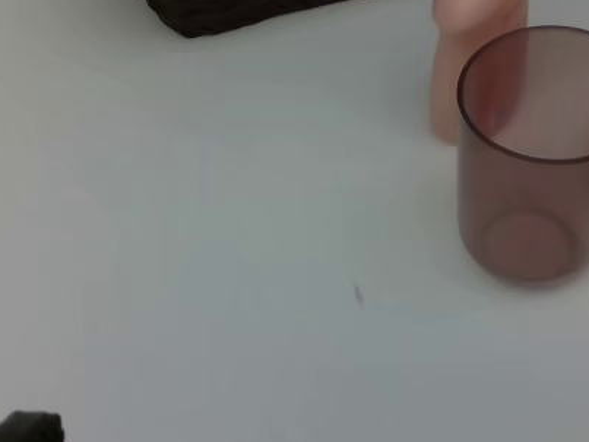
Input: How far is the pink bottle near (480, 12) to the point at (339, 403)?
Output: 7.0 inches.
Input: How far is the point at (48, 371) to the point at (5, 15)?
Output: 9.3 inches.
Input: How far is the point at (291, 88) to the point at (233, 164)?
Output: 2.3 inches.
Input: How far is the point at (89, 296) to the point at (487, 154)?
Output: 7.7 inches.
Input: the depth at the point at (233, 164)?
Output: 17.8 inches.
Input: In this image, is the pink bottle near (480, 12) over 30 inches away from the camera? Write 1 for yes and 0 for no.
Output: 0
Input: Along the viewing direction, how far away is the point at (487, 154)?
Output: 13.1 inches.
